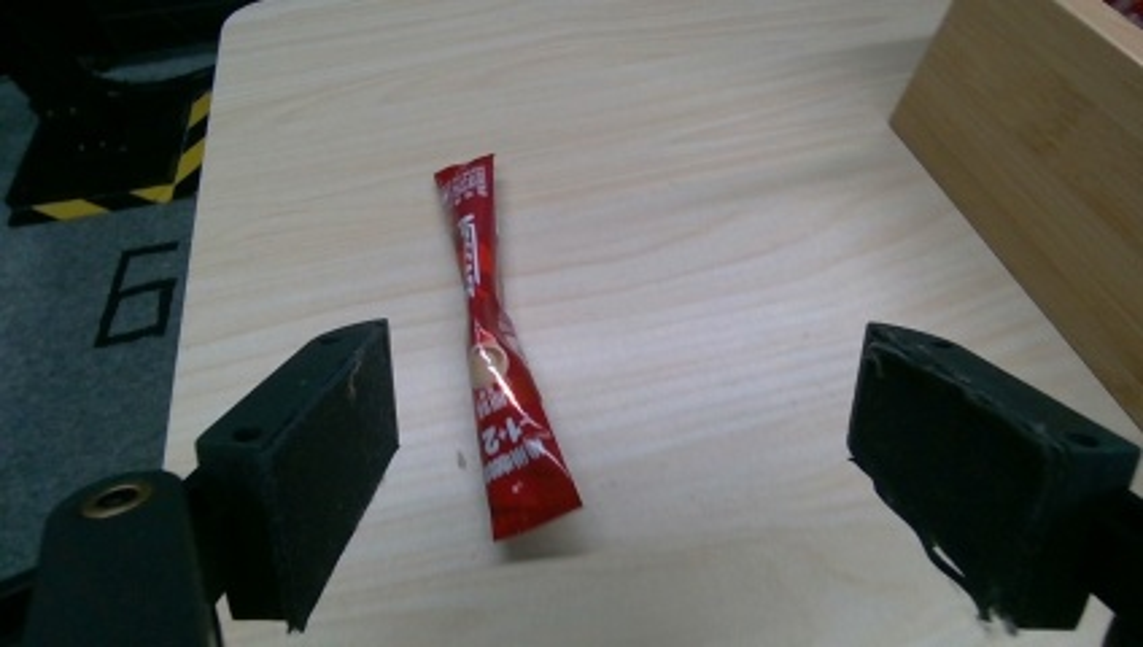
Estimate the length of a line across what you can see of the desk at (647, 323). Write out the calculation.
True size ≈ 30.6 cm
Endpoints: (184, 323), (1047, 323)
Size in pixels = 1047 − 184 = 863 px
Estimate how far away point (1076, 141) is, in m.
0.18
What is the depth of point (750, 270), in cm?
21.7
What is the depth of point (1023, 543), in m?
0.07
